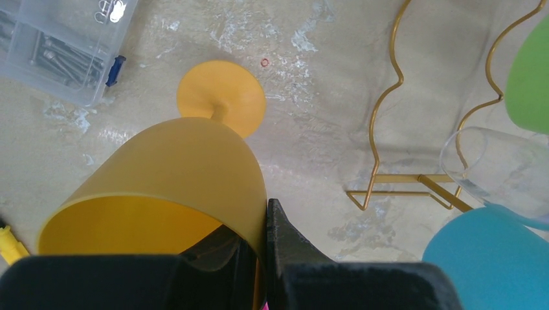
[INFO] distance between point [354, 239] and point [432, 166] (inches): 6.5
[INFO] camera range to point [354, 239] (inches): 17.8
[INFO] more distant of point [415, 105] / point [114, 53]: point [415, 105]
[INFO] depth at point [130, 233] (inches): 5.2
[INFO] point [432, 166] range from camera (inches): 16.7
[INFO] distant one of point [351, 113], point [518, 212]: point [351, 113]
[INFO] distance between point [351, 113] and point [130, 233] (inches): 11.5
